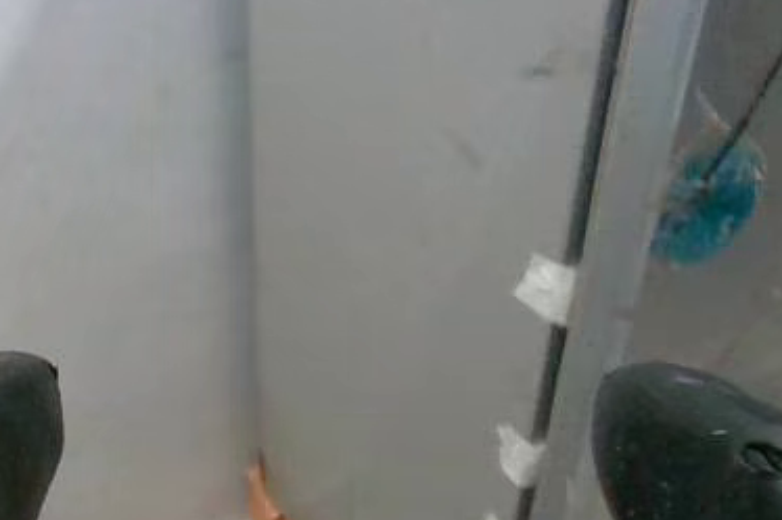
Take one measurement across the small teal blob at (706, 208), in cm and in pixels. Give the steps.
True size: about 6.7 cm
Edges: (678, 265), (738, 145)
Apparent size = sqrt((738 - 678)^2 + (265 - 145)^2) = 134 px
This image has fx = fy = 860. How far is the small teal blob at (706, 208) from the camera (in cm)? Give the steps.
Distance = focal length * true size / apparent size = 860 * 6.7 / 134 = 43.0 cm
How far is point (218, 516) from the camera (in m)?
1.070
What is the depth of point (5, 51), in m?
0.743
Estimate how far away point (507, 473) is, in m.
0.570
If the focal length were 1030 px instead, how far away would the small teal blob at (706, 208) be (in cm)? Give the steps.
Distance = focal length * true size / apparent size = 1030 * 6.7 / 134 = 51.5 cm
